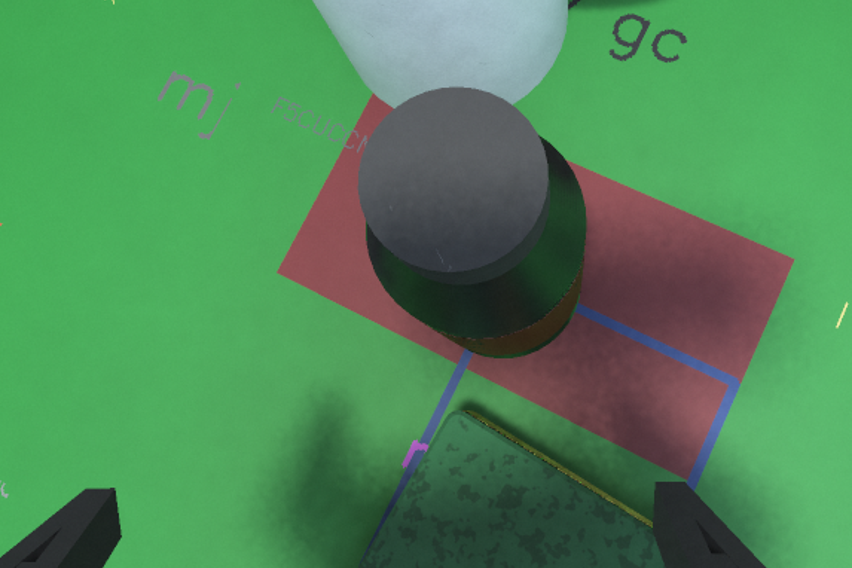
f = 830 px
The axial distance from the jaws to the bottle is 3.1 cm.
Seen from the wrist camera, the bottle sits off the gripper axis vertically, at 2.9 cm up.
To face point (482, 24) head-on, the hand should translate 1.4 cm right and 5.7 cm up.
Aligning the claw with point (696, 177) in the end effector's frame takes 7.5 cm right and 1.5 cm up.
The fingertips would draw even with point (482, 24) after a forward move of 10.1 cm.
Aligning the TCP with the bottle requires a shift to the right.
